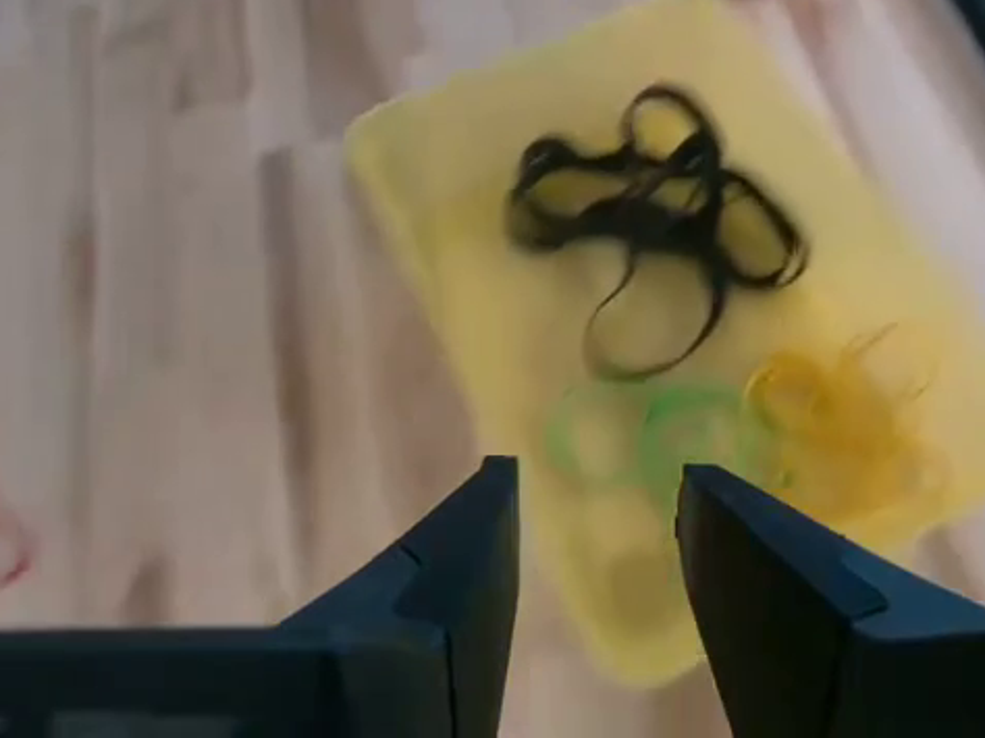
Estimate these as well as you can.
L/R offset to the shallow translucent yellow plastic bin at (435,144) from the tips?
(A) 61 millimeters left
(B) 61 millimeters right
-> A
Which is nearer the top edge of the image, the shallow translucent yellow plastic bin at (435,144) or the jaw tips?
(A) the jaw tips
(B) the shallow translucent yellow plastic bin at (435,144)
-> B
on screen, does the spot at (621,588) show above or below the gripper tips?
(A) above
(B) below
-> B
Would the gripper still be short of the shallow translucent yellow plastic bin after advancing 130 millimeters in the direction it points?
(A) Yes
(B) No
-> A
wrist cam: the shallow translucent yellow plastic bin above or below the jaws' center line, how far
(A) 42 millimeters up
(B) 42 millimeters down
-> A
